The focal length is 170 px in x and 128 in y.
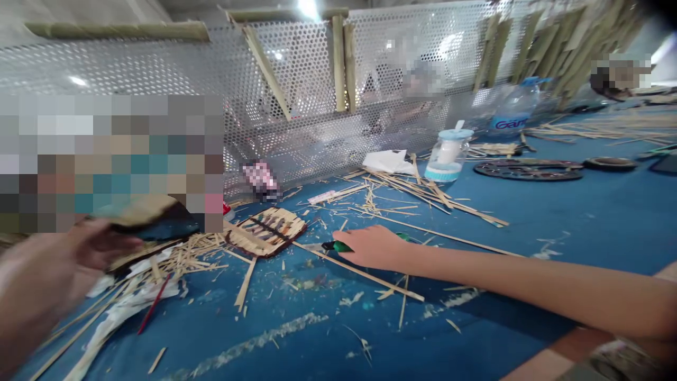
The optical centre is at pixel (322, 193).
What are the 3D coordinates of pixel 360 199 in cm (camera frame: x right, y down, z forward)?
(10.3, 2.3, 45.6)

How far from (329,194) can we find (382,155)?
0.258 metres

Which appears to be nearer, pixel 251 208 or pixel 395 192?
pixel 395 192

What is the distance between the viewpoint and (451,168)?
44.6 centimetres

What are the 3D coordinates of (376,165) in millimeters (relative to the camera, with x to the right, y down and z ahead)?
(178, -122, 564)

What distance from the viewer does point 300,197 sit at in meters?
0.528

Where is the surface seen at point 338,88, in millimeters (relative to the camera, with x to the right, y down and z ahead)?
(40, -354, 431)

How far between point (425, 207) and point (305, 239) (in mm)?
287

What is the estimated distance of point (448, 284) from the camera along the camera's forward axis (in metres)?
0.234

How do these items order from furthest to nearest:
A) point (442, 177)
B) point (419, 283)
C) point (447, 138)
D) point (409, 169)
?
point (409, 169) → point (442, 177) → point (447, 138) → point (419, 283)

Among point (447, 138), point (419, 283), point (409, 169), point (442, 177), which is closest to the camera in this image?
point (419, 283)

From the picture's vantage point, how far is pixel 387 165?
1.808ft

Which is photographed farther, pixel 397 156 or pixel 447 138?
pixel 397 156

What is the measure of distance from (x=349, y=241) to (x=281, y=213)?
0.786 feet

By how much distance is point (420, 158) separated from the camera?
629mm

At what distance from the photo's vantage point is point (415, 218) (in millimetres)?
359

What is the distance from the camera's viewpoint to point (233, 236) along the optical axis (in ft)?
1.308

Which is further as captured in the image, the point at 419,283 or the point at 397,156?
the point at 397,156

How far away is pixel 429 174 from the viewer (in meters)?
0.496

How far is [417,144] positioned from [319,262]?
0.700 m

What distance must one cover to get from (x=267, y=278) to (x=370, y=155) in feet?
1.727

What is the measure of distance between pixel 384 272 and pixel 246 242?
0.289m

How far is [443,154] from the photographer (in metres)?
0.427
